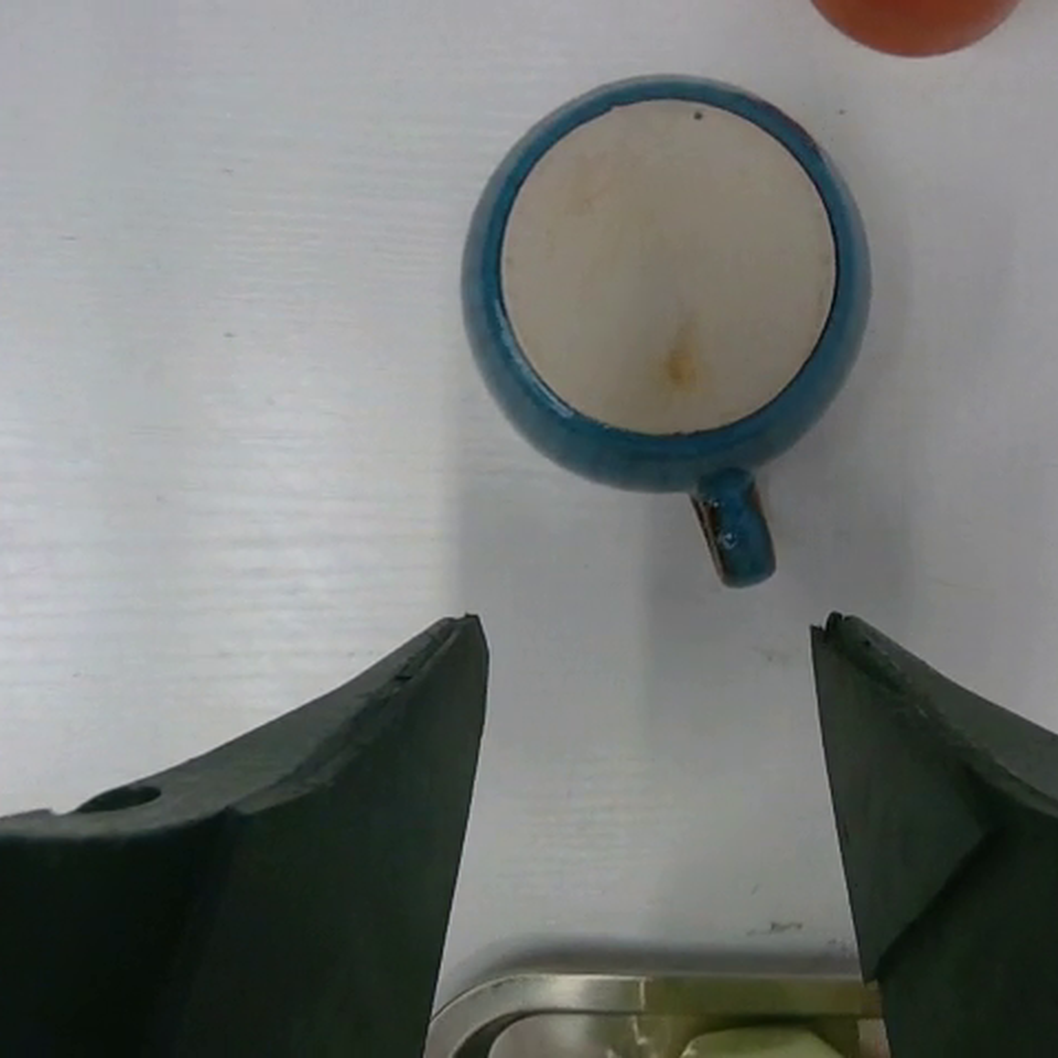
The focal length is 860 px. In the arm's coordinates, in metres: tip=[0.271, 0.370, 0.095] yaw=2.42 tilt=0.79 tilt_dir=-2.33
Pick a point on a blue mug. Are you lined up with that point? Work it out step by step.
Blue mug: pixel (666, 258)
Where the gripper would land if lowered vertically: (643, 579)
Error right in the image: about 0.004 m
Error up in the image: about 0.069 m
Image right, in the arm's axes = (cos(yaw), sin(yaw)) = (cos(2.42), sin(2.42)) = (-0.751, 0.661)
Image up, in the arm's axes = (-sin(yaw), cos(yaw)) = (-0.661, -0.751)
Move = error right * image right + error up * image up = 0.004 * (-0.751, 0.661) + 0.069 * (-0.661, -0.751) = (-0.049, -0.049) m
Goal = tip + move = (0.271, 0.370) + (-0.049, -0.049) = (0.222, 0.321) m
Length of the move = sqrt((-0.049)^2 + (-0.049)^2) = 0.069 m
Lined up (within 0.02 m)? 0.069 >= 0.02, so no
